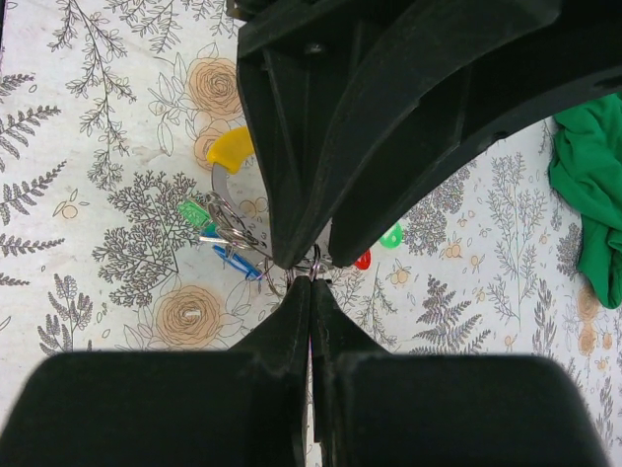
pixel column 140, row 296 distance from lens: 8.9 inches
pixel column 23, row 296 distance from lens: 8.0 inches
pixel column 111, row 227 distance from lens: 8.7 inches
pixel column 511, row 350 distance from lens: 14.0 inches
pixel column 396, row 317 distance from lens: 11.9 inches
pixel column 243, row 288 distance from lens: 10.0 inches
